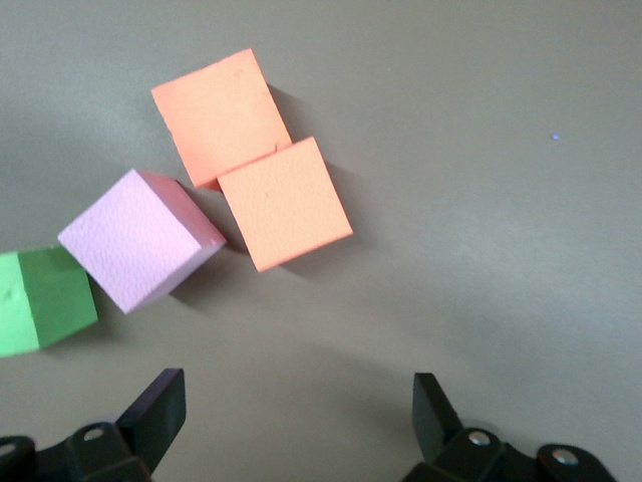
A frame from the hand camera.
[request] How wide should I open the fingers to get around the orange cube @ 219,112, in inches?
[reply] 2.4 inches
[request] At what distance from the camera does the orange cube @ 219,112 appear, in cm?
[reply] 22.0 centimeters
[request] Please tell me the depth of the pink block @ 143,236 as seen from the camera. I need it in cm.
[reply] 22.0 centimeters
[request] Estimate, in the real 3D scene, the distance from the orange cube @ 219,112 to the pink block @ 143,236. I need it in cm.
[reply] 8.2 centimeters
